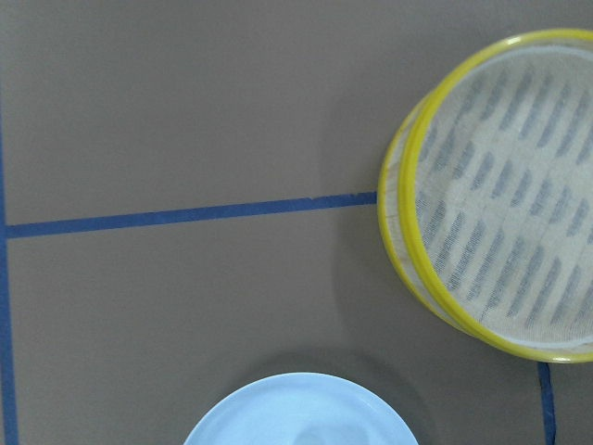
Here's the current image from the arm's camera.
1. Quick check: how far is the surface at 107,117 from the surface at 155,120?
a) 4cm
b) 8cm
a
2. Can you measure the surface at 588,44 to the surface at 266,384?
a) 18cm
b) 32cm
b
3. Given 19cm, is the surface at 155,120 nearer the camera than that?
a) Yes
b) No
b
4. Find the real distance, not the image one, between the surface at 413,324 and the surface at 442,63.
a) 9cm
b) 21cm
b
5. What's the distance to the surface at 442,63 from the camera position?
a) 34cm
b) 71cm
a
